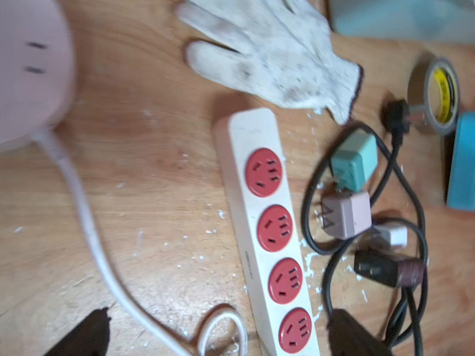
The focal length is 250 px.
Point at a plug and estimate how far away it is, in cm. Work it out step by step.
Pixel: (392, 269)
Edges: (385, 285), (391, 254)
Span in pixels = sqrt((391 - 385)**2 + (285 - 254)**2) = 32 px
Physical span ~ 3.2 cm
Distance from the camera = focal length * physical span / span in pixels = 250 * 3.2 / 32 = 25.0 cm
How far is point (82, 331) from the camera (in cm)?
8.0
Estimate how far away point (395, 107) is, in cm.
29.3
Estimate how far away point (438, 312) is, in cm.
38.9
